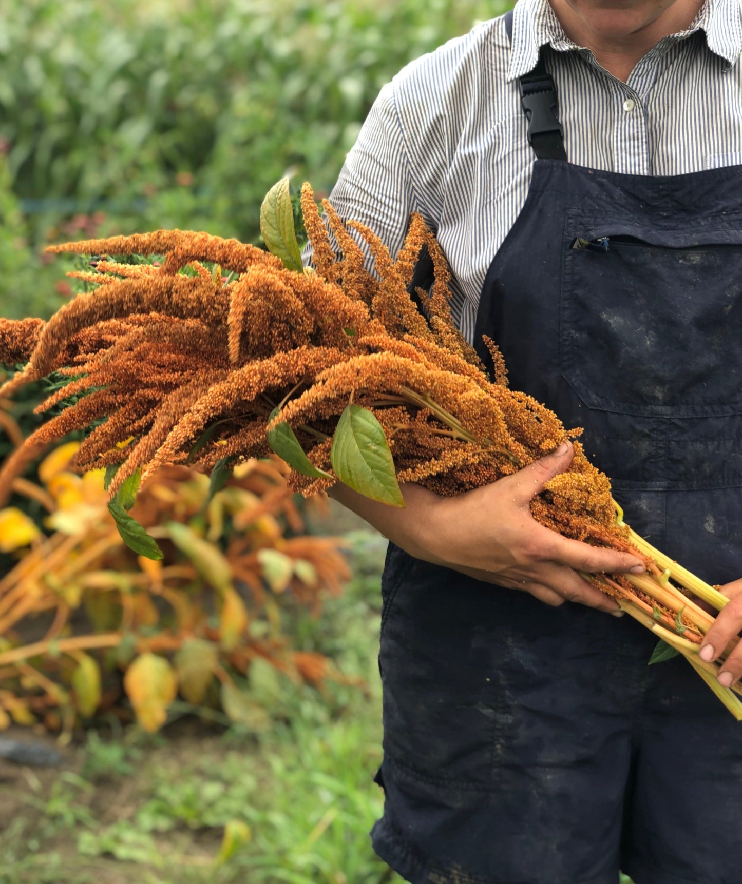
What's the depth to the green leaf @ (364, 457)? Answer in a sentence.
The green leaf @ (364, 457) is at a depth of 1.19 m.
does the apron strap @ (540, 107) sit further than 0.79 m away from the lens
Yes
Is pixel (554, 231) less than 0.7 m away from where the picture was taken?
No
Using depth, how far is the black plastic buckle @ (541, 113) from the green plant stem @ (680, 573)? Answer in a sentence.
Between the black plastic buckle @ (541, 113) and the green plant stem @ (680, 573), the distance is 0.44 m.
What's the z-distance of the black plastic buckle @ (541, 113) from the camera? Answer in a sentence.
The estimated depth of the black plastic buckle @ (541, 113) from the camera is 1.36 m.
